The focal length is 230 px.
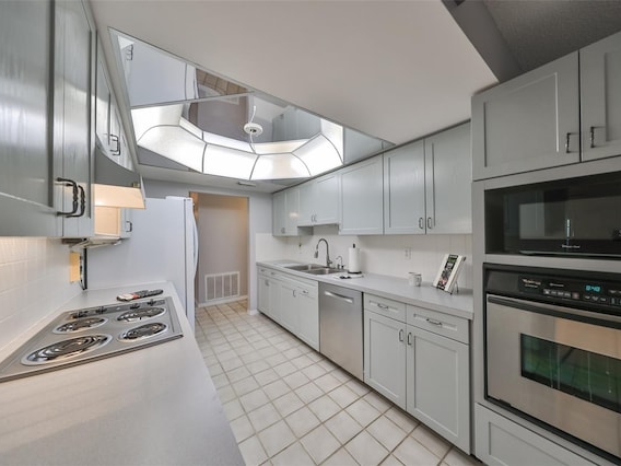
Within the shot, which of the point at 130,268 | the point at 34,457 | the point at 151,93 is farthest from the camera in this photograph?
the point at 130,268

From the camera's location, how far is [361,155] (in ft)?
7.95

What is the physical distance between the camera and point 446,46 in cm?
103

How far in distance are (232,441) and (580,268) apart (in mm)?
1485

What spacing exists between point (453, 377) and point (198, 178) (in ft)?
11.3

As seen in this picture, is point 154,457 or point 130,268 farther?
point 130,268

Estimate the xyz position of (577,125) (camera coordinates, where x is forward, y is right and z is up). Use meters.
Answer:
(1.04, 1.17, 0.47)

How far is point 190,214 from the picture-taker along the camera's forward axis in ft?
8.42

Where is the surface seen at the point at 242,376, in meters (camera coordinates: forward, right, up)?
(2.22, -0.66, -1.38)

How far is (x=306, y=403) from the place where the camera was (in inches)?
74.0

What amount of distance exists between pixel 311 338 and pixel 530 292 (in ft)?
6.86

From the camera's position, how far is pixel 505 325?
1220mm

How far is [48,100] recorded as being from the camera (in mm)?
573

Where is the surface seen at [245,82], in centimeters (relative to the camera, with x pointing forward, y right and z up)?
(129, -36, 83)

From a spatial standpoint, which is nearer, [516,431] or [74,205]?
[74,205]

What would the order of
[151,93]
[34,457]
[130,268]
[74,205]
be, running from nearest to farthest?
[34,457] < [74,205] < [151,93] < [130,268]

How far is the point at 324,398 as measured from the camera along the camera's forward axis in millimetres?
1926

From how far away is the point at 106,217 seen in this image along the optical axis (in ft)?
5.87

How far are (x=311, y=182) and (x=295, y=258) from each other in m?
1.46

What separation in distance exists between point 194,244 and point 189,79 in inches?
66.0

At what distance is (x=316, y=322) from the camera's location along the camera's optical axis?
8.51 ft

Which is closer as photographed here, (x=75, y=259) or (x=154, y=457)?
(x=154, y=457)

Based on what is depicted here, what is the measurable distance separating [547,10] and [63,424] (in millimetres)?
2543
